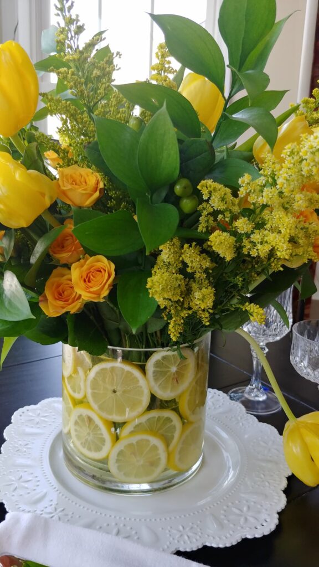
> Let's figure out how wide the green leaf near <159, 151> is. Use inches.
1.4
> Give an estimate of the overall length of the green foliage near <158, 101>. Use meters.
0.085
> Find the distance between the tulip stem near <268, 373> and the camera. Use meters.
0.785
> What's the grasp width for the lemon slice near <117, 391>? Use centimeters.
6.1
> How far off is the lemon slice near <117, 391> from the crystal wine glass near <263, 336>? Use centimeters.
40.8
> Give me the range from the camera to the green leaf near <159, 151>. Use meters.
0.644
